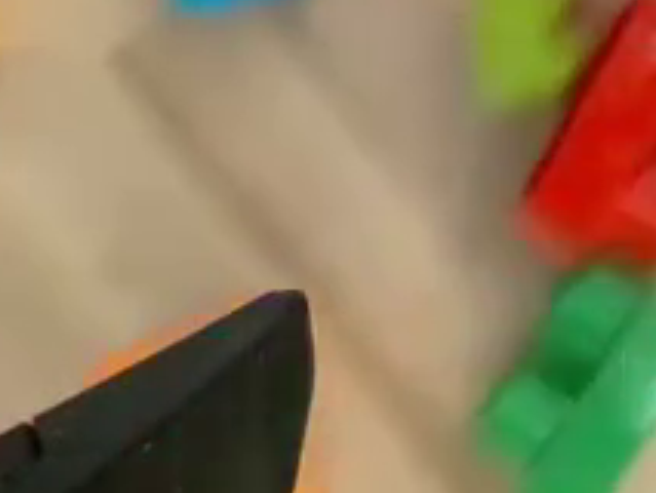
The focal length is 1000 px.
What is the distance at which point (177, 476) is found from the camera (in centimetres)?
8.2

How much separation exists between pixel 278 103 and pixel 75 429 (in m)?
0.202

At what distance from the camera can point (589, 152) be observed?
221 mm

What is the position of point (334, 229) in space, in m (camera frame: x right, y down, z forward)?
(0.003, -0.005, 0.277)

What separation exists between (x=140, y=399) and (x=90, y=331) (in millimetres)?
223

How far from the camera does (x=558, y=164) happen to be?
22.3 cm

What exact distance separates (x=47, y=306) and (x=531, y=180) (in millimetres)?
144

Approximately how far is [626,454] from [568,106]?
0.087 meters

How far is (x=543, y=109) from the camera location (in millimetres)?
254

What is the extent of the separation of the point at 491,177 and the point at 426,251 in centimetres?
2.7

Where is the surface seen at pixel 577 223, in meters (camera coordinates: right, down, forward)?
(0.057, -0.005, 0.225)

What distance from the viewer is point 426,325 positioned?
0.274 m

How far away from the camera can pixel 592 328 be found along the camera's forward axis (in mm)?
234

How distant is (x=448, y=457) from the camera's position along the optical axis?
27.8 cm

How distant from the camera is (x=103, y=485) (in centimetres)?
7.3

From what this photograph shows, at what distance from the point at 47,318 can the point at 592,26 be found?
0.171m

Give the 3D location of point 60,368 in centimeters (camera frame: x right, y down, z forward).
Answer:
(-7.1, 3.3, 30.8)

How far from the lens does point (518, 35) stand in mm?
223
